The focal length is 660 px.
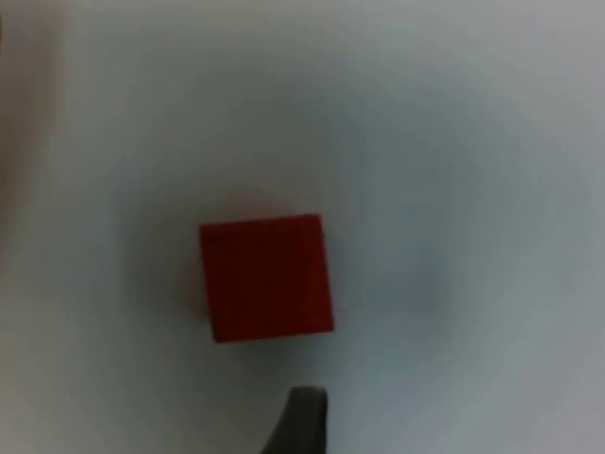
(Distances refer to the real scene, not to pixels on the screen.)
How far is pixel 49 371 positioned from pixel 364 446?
0.486ft

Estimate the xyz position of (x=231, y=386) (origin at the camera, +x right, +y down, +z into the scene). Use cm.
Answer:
(-3.2, 7.3, 30.1)

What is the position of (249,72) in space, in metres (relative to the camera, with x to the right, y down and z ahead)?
(-0.025, -0.072, 0.312)

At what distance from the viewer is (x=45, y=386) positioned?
0.304 m

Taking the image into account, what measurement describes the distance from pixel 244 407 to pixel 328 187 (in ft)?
0.356

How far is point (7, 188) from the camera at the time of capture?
310 mm

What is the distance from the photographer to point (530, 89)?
308 mm

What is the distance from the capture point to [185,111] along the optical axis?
12.25 inches

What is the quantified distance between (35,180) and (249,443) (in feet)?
0.511

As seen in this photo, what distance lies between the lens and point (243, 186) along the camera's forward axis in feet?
1.008

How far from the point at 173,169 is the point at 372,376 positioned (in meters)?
0.132

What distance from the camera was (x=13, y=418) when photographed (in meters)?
0.304

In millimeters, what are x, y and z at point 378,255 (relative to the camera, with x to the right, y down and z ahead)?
(35, 13, 303)

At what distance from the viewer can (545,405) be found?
11.68 inches

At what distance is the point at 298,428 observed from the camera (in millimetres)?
97

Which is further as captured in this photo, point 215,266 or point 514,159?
point 514,159

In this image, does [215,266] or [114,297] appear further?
[114,297]

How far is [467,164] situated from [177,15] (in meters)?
0.151

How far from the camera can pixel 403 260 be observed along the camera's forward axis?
0.303m

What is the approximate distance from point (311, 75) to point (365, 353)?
0.430ft
